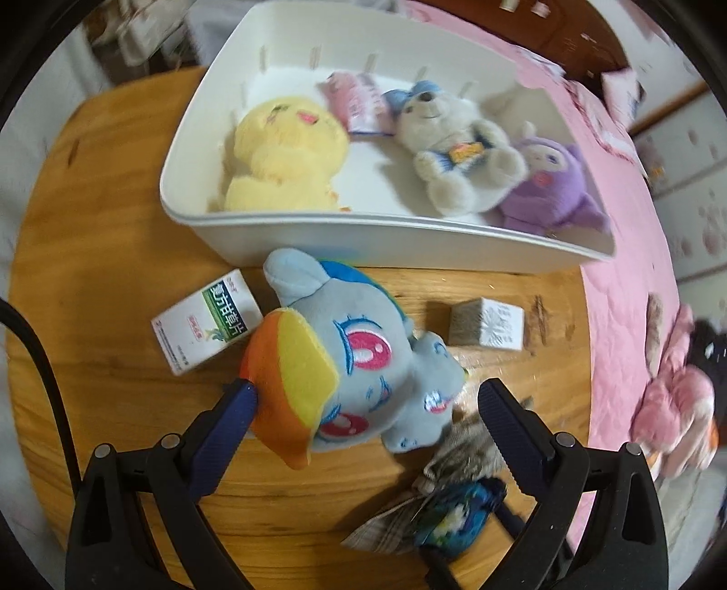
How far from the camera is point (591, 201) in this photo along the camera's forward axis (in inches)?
6.57

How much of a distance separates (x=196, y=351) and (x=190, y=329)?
0.012 metres

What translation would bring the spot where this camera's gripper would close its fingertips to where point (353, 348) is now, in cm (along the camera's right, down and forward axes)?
(-0.4, -1.6, -1.7)

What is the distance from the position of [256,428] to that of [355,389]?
0.154 ft

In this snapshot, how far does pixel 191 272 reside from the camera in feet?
0.529

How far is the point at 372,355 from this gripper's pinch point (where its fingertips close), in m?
0.020

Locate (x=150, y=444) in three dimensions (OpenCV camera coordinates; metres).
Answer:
(-0.149, 0.098, 0.132)

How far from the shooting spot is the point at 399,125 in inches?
7.69

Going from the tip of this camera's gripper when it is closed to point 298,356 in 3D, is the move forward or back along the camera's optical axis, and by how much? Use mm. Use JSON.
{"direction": "back", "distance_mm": 28}

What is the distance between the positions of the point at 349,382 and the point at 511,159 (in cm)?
18.4

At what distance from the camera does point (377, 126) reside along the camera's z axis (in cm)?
19.9

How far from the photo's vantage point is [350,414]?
0.113 meters

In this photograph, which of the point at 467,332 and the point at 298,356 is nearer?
the point at 298,356

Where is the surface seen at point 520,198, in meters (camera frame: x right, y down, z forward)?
(0.130, -0.087, 0.193)

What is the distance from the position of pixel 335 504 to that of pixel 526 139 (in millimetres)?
335

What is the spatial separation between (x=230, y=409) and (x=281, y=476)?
0.347ft

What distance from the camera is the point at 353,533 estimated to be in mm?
144

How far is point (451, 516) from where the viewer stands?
0.130 metres

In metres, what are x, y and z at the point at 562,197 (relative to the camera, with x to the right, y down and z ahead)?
(0.159, -0.085, 0.170)

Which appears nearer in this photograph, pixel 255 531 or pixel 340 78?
pixel 255 531

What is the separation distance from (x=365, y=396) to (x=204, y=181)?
140 mm

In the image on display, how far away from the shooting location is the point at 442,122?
0.564 ft

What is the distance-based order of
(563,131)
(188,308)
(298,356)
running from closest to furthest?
1. (298,356)
2. (188,308)
3. (563,131)

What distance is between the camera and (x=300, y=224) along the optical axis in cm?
10.2

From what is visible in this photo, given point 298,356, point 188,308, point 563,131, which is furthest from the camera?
point 563,131

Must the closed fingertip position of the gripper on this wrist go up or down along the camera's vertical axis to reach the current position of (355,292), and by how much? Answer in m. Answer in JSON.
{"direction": "up", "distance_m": 0.040}

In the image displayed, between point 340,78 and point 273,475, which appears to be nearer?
point 273,475
